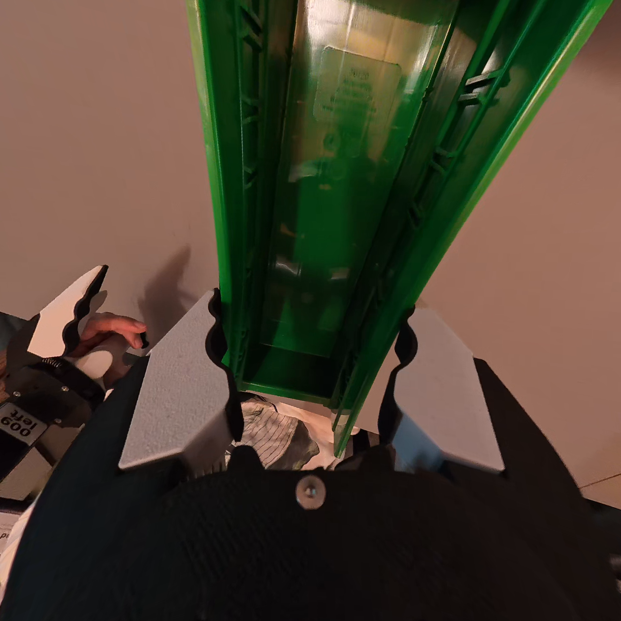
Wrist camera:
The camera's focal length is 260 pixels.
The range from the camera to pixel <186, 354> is 9 centimeters.
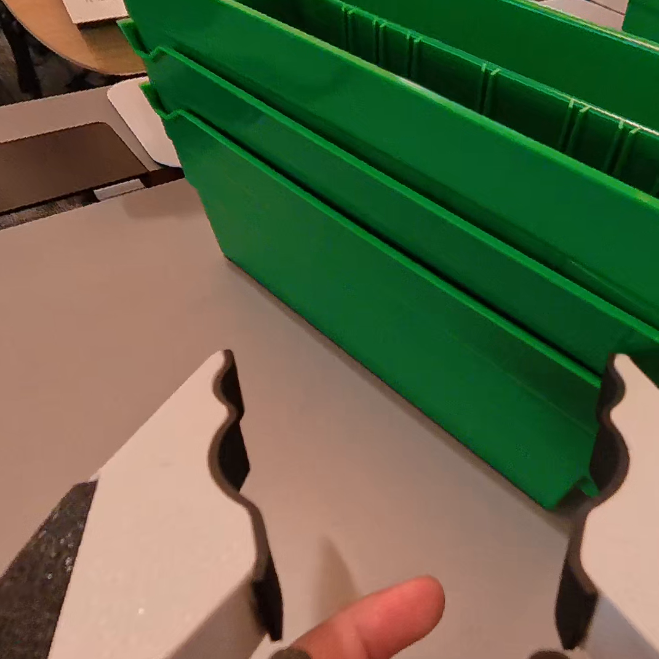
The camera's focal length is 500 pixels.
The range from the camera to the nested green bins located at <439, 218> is 16 centimeters.
